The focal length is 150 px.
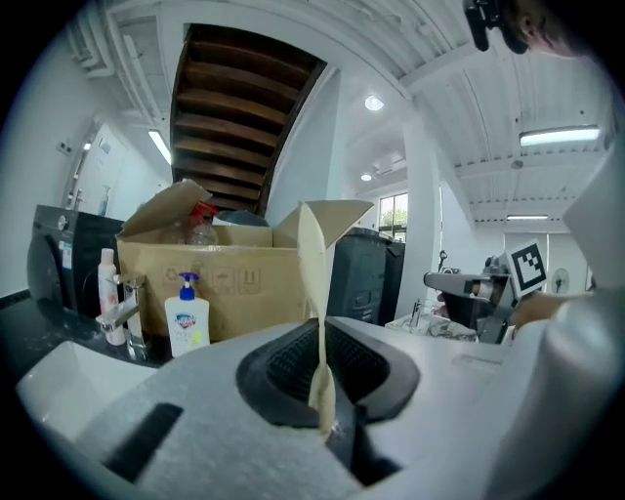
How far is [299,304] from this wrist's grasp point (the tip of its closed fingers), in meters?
0.322

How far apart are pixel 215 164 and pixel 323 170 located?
5.203 feet

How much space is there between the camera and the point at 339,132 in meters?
0.748

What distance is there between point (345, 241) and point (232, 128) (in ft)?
5.294

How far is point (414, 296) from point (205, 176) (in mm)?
2648

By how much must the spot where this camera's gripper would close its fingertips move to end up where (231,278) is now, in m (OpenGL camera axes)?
(-0.204, -0.018, -0.197)

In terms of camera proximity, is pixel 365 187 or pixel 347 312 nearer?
pixel 347 312

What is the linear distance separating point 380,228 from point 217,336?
7.303m

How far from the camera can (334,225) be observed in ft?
1.573

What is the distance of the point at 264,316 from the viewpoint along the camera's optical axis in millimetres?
362

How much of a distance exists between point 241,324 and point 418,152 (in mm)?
1727

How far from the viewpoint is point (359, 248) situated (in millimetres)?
956

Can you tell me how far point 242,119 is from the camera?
113.6 centimetres

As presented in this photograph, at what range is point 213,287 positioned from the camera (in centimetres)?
29.0

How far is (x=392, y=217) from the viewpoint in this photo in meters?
6.404

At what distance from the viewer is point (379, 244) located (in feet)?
3.537

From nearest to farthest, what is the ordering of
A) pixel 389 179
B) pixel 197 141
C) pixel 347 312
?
1. pixel 347 312
2. pixel 197 141
3. pixel 389 179

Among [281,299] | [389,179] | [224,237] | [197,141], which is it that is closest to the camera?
[281,299]

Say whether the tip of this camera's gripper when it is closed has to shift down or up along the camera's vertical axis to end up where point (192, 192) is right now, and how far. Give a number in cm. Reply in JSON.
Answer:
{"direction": "up", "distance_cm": 22.7}

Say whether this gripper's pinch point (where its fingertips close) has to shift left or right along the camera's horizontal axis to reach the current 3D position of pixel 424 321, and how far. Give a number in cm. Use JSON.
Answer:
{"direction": "right", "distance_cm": 67.7}

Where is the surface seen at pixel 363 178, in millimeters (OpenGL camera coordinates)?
(2044, 3067, -5976)

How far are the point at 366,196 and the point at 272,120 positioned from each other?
6.130 meters

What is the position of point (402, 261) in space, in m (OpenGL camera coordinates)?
(0.828, -0.131, -1.308)

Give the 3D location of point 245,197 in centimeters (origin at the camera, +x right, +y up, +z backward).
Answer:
(-100.6, 70.4, -189.2)

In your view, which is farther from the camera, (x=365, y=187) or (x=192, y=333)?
(x=365, y=187)

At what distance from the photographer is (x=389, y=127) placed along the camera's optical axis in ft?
10.649
